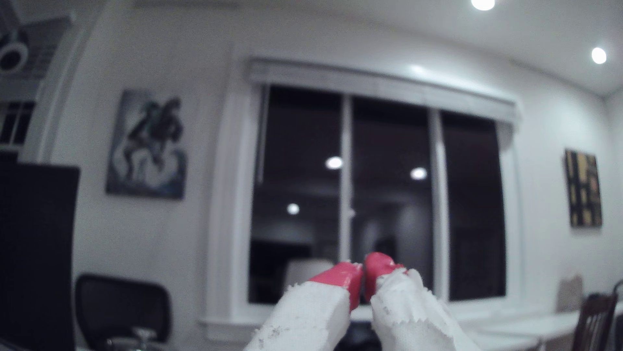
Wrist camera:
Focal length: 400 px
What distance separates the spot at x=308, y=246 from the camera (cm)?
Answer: Approx. 65.3 centimetres
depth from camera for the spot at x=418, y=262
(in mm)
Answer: Approx. 699 millimetres
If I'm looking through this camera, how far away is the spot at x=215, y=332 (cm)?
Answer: Approx. 55.2 centimetres
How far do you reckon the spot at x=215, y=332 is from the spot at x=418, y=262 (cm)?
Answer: Approx. 37.5 centimetres
